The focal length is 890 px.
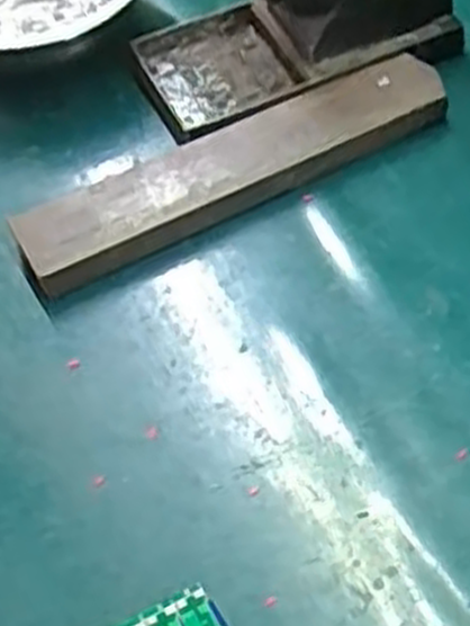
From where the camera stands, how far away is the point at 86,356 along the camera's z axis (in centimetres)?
37.4

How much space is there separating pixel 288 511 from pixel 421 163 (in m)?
0.183

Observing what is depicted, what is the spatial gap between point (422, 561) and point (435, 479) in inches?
1.31

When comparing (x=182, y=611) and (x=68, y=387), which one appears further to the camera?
(x=68, y=387)

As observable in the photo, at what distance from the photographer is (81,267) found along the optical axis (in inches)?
15.22

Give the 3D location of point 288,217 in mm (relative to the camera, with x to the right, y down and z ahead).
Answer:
(25, -41, 408)

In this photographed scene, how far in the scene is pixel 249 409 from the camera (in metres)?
0.350

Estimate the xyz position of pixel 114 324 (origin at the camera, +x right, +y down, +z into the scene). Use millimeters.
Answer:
(-48, 6, 380)

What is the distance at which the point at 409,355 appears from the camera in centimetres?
35.7

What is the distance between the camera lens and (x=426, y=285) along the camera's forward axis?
37.4 cm

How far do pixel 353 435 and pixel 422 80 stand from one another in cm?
18.1

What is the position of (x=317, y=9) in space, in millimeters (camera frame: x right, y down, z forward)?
(39, -134, 419)

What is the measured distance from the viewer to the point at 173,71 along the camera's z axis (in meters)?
0.457

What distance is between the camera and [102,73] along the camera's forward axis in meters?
0.458

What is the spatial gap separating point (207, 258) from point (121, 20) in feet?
0.407

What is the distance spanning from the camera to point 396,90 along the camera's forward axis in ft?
1.389

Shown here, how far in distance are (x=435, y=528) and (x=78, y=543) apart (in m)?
0.129

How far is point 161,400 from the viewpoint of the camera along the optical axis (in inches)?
14.01

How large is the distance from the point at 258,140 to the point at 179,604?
21.3 cm
